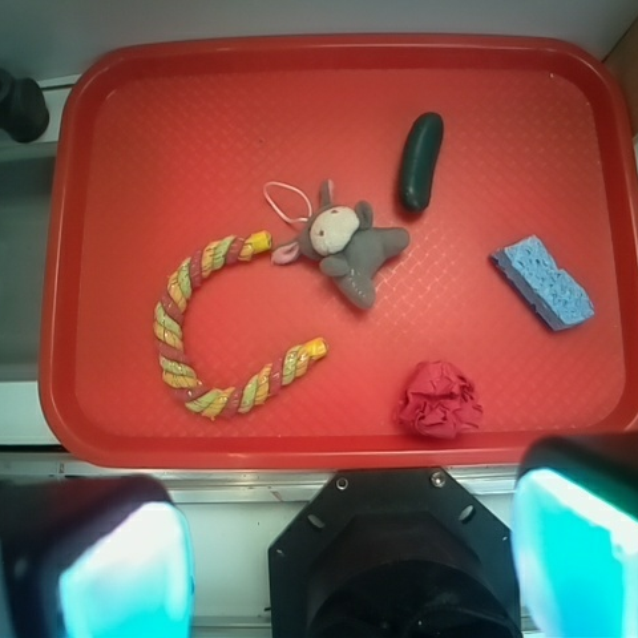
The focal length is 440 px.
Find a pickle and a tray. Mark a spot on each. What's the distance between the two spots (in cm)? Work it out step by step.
Pickle: pixel (420, 161), depth: about 29.5 cm
Tray: pixel (351, 81), depth: about 32.5 cm
Offset in the image plane: about 8.7 cm
Depth offset = 32.5 - 29.5 = 3.0 cm
Straight-line distance = sqrt(offset in the image plane^2 + depth offset^2) = sqrt(8.7^2 + 3.0^2) = 9.2 cm
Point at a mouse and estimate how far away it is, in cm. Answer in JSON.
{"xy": [351, 246], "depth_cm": 27.8}
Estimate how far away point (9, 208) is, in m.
0.327
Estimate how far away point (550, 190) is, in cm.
31.4
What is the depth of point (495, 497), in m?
0.286
